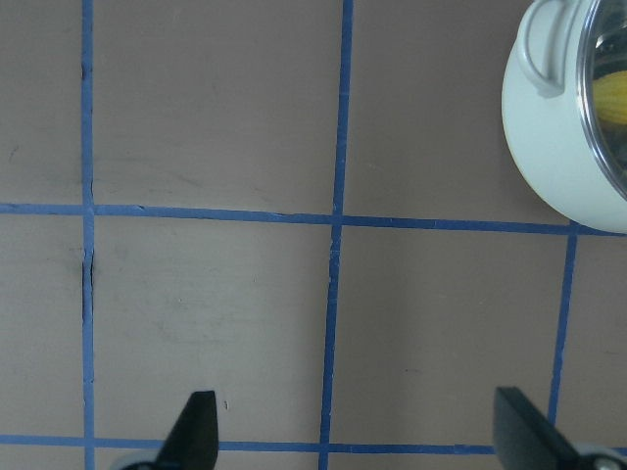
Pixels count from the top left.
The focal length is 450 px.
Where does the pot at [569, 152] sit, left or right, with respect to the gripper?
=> Hmm, right.
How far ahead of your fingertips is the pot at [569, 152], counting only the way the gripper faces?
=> 18.2 cm from the fingertips.
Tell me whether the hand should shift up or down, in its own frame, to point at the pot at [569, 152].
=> Move the gripper up.
